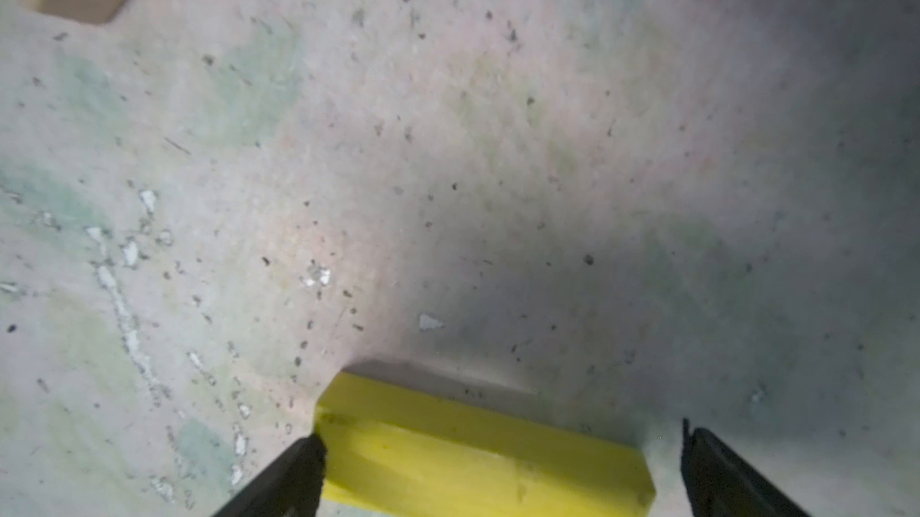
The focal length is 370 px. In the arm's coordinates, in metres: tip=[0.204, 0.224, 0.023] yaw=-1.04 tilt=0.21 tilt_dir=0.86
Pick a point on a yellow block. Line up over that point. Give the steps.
Yellow block: at (453, 466)
Where the gripper would land: (495, 448)
Gap right in the image ≈ -0.011 m
Gap up in the image ≈ -0.004 m
Image right, in the arm's axes = (cos(yaw), sin(yaw)) = (cos(-1.04), sin(-1.04)) = (0.506, -0.862)
Image up, in the arm's axes = (-sin(yaw), cos(yaw)) = (0.862, 0.506)
Move = gap right * image right + gap up * image up = -0.011 * (0.506, -0.862) + (-0.004) * (0.862, 0.506) = (-0.009, 0.007) m
Target = tip + move = (0.204, 0.224) + (-0.009, 0.007) = (0.195, 0.231) m
Length of the move = sqrt((-0.009)^2 + 0.007^2) = 0.011 m
Lined up already (within 0.02 m)? 0.011 < 0.02, so yes
